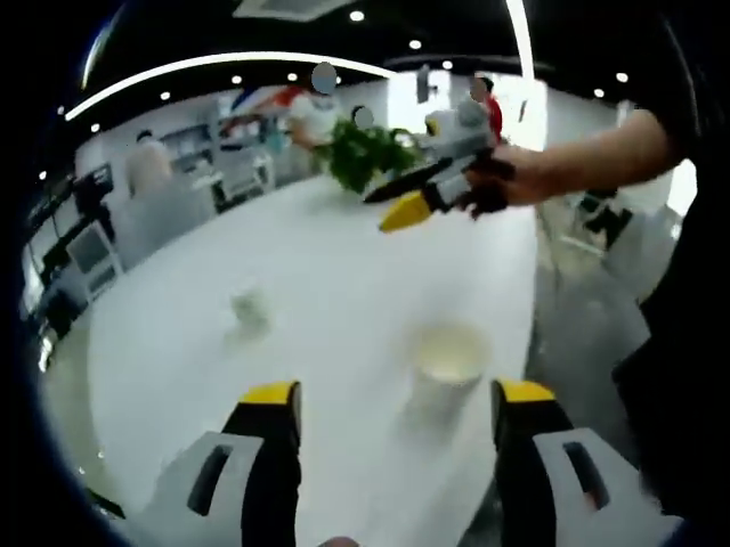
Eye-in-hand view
Prompt: What's the distance to the green plant at (366, 155) from the camera position?
[1] 1356 mm
[2] 2738 mm
[3] 333 mm
[4] 672 mm
Response: [4]

Prompt: Is the long white counter at (341, 285) less than 1000 mm out from the lens?
[1] No
[2] Yes
Response: [2]

Prompt: i need the depth for the spot at pixel (493, 292)
[1] 435 mm
[2] 812 mm
[3] 233 mm
Response: [1]

Prompt: For the log: distance between the long white counter at (341, 285) and the spot at pixel (195, 203)?
[1] 2673 mm
[2] 1271 mm
Response: [1]

